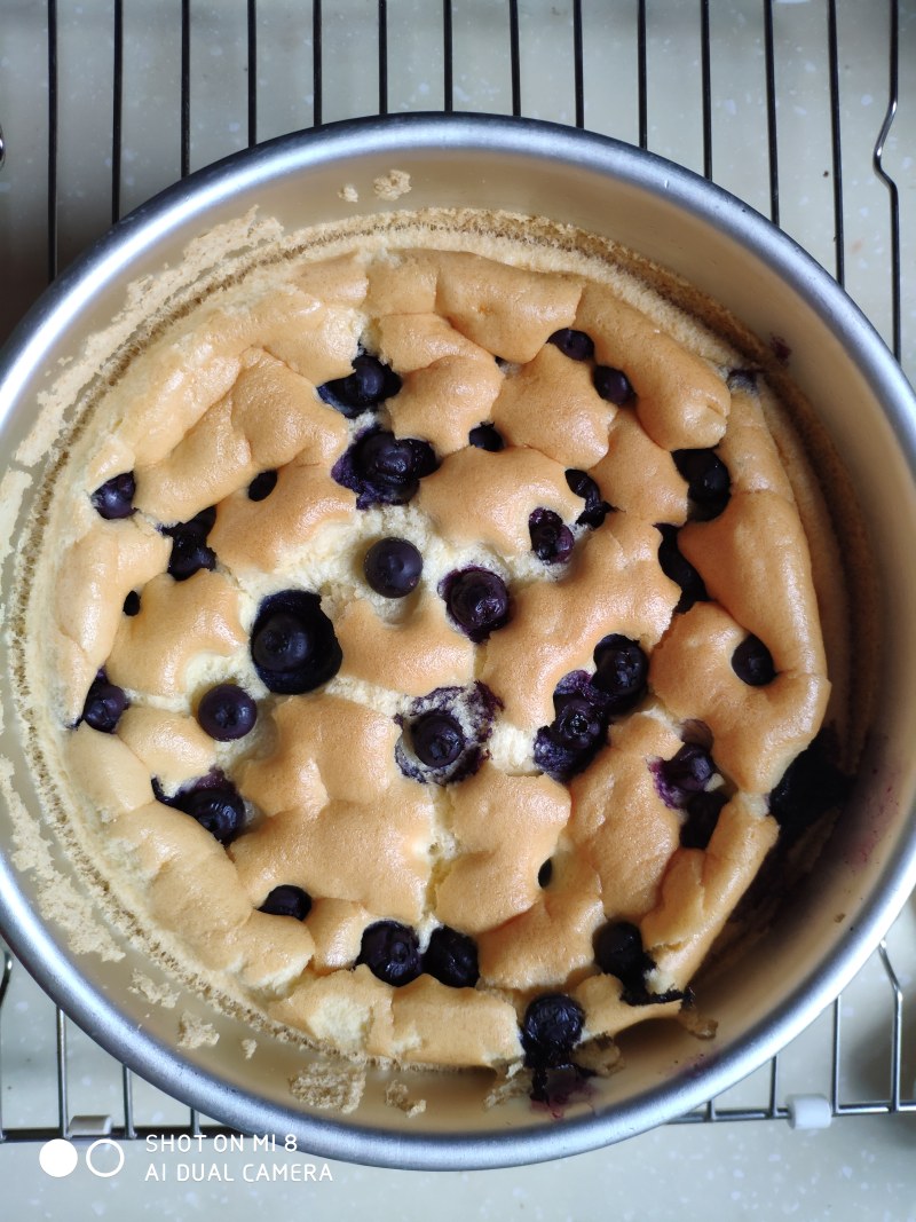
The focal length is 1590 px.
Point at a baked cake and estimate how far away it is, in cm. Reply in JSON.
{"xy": [436, 640], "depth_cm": 32.2}
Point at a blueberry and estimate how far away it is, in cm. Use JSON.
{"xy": [293, 643], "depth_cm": 32.3}
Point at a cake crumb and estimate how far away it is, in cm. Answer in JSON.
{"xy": [329, 1088], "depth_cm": 33.0}
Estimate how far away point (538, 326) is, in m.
0.332
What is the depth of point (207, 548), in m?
0.331
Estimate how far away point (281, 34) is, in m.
0.373
